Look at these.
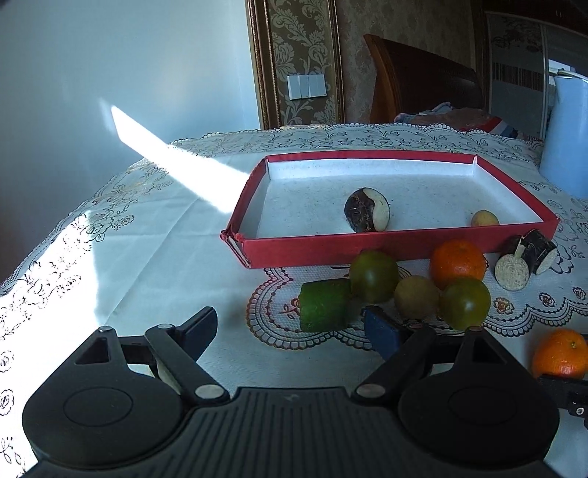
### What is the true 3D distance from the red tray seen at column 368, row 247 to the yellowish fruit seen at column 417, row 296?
2.1 inches

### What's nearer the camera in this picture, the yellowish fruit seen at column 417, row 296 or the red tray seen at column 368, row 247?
the yellowish fruit

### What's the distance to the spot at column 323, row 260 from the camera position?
8.1 inches

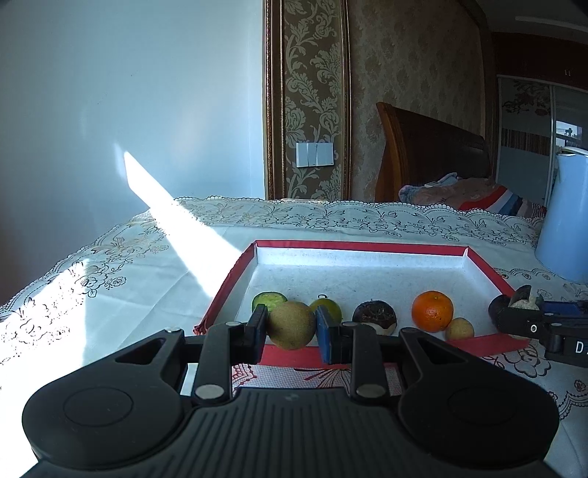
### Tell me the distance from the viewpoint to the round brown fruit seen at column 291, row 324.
5.4 inches

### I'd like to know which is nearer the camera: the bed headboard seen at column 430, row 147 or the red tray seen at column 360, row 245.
the red tray

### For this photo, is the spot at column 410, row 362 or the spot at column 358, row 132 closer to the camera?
the spot at column 410, row 362

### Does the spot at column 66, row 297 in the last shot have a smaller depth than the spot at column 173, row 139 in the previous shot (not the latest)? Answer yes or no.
yes

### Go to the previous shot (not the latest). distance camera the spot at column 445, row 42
55.7 inches

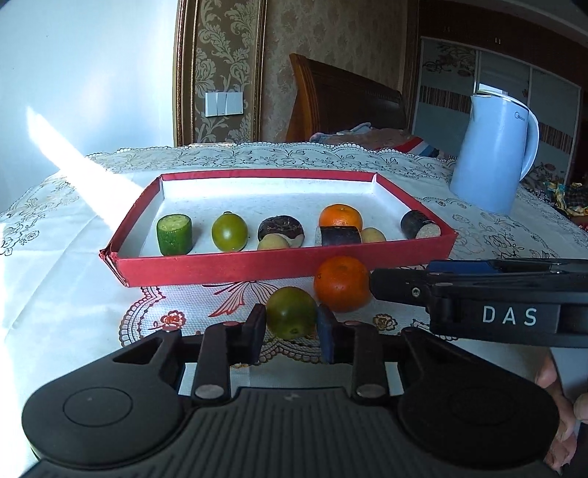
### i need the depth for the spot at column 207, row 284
8.1 inches

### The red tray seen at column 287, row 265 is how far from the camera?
8.2 inches

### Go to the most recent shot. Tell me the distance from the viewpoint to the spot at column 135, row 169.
18.2 inches

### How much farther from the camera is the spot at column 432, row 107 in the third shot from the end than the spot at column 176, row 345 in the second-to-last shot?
48.0 inches

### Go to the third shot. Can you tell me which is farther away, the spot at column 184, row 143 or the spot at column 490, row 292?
the spot at column 184, row 143

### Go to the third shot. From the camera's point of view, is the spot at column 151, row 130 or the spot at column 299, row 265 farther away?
the spot at column 151, row 130

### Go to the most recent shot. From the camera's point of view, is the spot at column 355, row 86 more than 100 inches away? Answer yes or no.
no

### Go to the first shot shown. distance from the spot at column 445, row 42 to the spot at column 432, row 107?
33.0 inches

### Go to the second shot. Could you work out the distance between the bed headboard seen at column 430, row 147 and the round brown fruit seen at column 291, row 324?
62.4 inches

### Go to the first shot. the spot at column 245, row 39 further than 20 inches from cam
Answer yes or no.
yes

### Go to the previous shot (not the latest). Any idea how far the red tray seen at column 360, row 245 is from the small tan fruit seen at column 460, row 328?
7.1 inches

